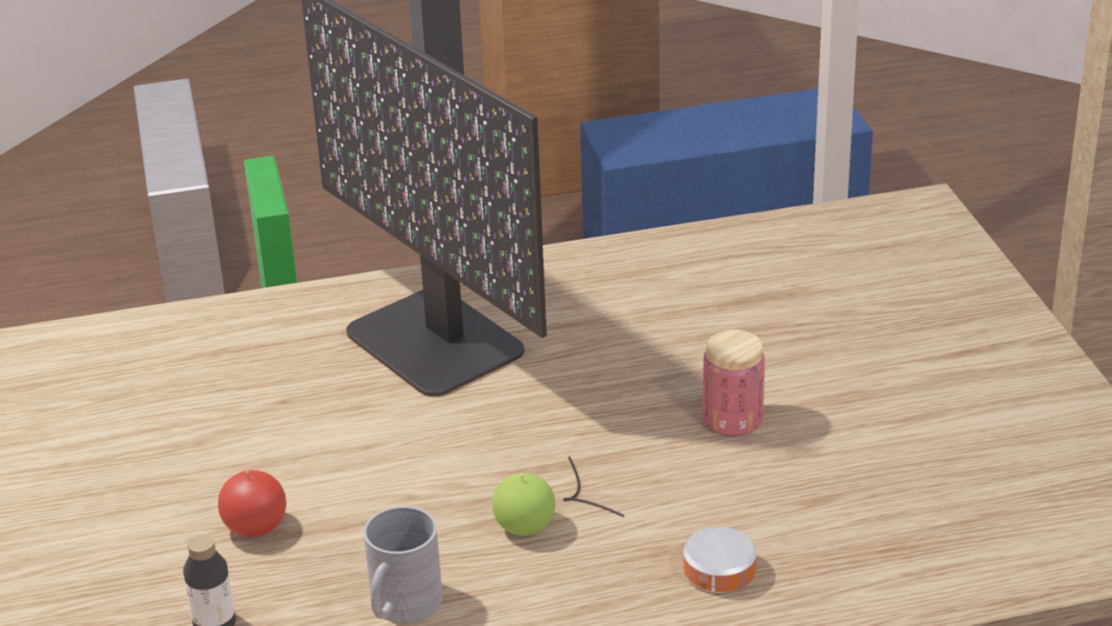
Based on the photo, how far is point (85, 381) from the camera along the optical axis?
267.3 centimetres

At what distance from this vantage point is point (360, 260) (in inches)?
172.74

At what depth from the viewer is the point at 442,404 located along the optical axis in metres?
2.602

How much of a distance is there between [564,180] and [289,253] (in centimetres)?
135.3

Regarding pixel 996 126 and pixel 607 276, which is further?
pixel 996 126

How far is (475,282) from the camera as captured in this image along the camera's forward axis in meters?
2.557

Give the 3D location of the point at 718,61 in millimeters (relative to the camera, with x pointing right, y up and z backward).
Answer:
(423, 656, -5145)

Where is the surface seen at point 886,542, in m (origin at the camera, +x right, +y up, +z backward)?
(0.393, -0.272, -2.343)

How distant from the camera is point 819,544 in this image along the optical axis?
2.343 m

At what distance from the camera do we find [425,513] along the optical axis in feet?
7.390

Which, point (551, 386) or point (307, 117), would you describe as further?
point (307, 117)

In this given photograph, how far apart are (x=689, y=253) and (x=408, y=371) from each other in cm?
49.2

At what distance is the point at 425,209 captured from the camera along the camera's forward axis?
2591 millimetres

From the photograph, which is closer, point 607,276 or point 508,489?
point 508,489

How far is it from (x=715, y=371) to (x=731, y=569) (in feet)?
1.008

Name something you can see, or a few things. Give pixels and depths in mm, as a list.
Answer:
- mug (403, 564): 2205 mm
- can (719, 559): 2274 mm

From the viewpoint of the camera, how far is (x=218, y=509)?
2.372 metres

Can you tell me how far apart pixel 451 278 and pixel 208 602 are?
624 mm
